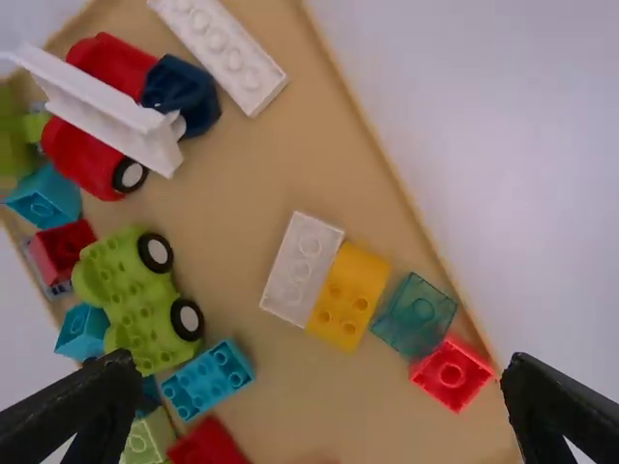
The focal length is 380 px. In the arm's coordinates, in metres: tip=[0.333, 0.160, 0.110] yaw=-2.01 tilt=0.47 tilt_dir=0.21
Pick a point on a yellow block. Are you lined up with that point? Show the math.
Yellow block: at (350, 295)
Going straight down, the gripper lands at: (382, 280)
Error right in the picture ≈ -0.018 m
Error up in the picture ≈ -0.009 m
Picture right, in the arm's axes = (cos(yaw), sin(yaw)) = (cos(-2.01), sin(-2.01)) = (-0.425, -0.905)
Picture up, in the arm's axes = (-sin(yaw), cos(yaw)) = (0.905, -0.425)
Move = error right · picture right + error up · picture up = -0.018 · (-0.425, -0.905) + (-0.009) · (0.905, -0.425) = (0.000, 0.020) m
Target = tip + move = (0.333, 0.160) + (0.000, 0.020) = (0.333, 0.180) m
Length of the move = √(0.000² + 0.020²) = 0.02000 m
Lined up (within 0.02 m)? 0.02000 ≥ 0.02, so no
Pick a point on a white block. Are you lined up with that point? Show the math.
White block: at (302, 268)
Going straight down, the gripper lands at: (382, 280)
Error right in the picture ≈ -0.048 m
Error up in the picture ≈ 0.004 m
Picture right, in the arm's axes = (cos(yaw), sin(yaw)) = (cos(-2.01), sin(-2.01)) = (-0.425, -0.905)
Picture up, in the arm's axes = (-sin(yaw), cos(yaw)) = (0.905, -0.425)
Move = error right · picture right + error up · picture up = -0.048 · (-0.425, -0.905) + 0.004 · (0.905, -0.425) = (0.024, 0.042) m
Target = tip + move = (0.333, 0.160) + (0.024, 0.042) = (0.357, 0.202) m
Length of the move = √(0.024² + 0.042²) = 0.048 m
Lined up (within 0.02 m)? 0.048 ≥ 0.02, so no
